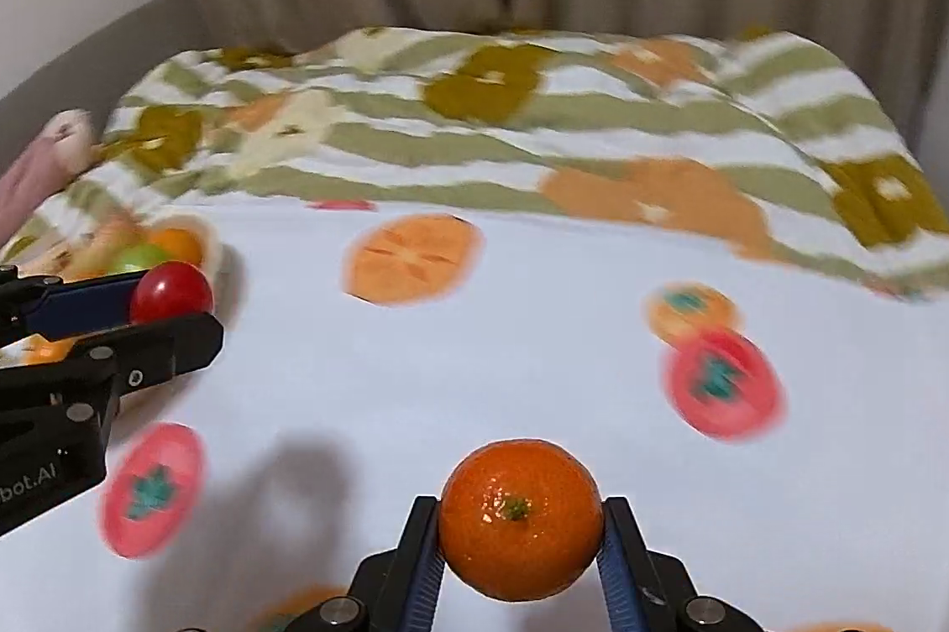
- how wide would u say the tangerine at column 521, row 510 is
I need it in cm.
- Around 3.5 cm.
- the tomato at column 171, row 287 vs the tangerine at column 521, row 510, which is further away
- The tomato.
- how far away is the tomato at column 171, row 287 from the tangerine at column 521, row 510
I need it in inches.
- Around 5.4 in.
